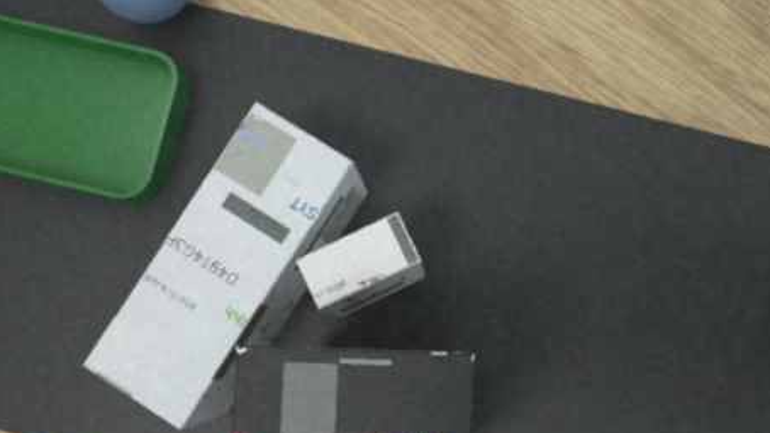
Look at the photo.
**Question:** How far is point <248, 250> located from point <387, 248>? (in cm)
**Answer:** ~6.6 cm

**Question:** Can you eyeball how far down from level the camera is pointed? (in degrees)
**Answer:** ~80 degrees

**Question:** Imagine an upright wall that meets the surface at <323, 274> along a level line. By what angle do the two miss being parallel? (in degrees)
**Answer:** ~90 degrees

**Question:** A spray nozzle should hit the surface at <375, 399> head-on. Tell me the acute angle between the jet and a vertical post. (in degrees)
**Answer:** ~0 degrees

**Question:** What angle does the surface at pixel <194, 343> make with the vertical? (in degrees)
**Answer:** ~90 degrees

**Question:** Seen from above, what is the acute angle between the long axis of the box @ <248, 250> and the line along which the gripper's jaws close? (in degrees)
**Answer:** ~56 degrees

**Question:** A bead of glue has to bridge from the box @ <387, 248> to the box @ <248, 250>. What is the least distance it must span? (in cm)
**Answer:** ~0.4 cm

